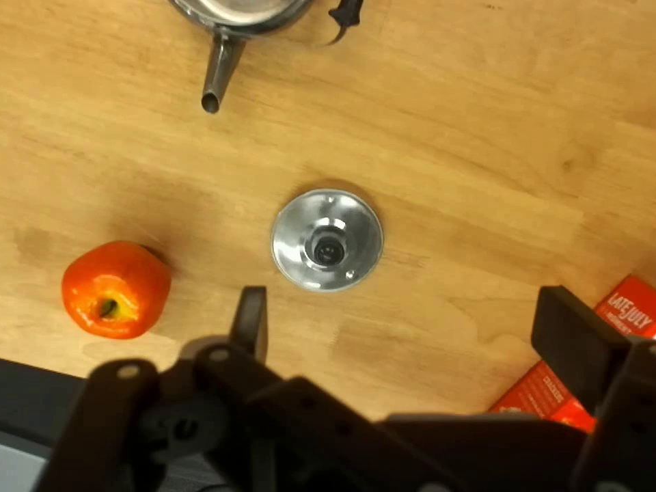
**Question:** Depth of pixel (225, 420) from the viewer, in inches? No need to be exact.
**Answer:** Depth: 4 inches.

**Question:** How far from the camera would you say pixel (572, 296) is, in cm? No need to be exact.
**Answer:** It's about 15 centimetres away.

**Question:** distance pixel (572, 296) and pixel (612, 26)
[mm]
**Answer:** 316 millimetres or so.

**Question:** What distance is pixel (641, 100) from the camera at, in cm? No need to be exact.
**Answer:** Maybe 40 centimetres.

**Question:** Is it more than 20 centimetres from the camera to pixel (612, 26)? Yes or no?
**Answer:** Yes.

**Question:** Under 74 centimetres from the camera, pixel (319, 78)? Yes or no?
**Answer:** Yes.

